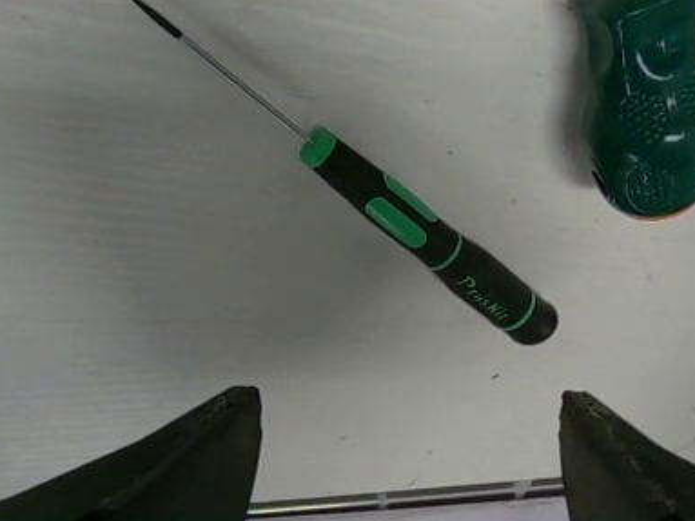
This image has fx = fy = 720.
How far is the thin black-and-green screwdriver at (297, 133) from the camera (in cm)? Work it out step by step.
Real size ≈ 14.4 cm
Endpoints: (142, 8), (549, 336)
Size in pixels = √((549 - 142)² + (336 - 8)²) = 523 px
Distance = focal length · real size / size in pixels = 720 · 14.4 / 523 = 19.8 cm
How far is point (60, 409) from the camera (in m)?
0.215
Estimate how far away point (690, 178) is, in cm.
17.9
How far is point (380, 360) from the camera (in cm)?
23.9
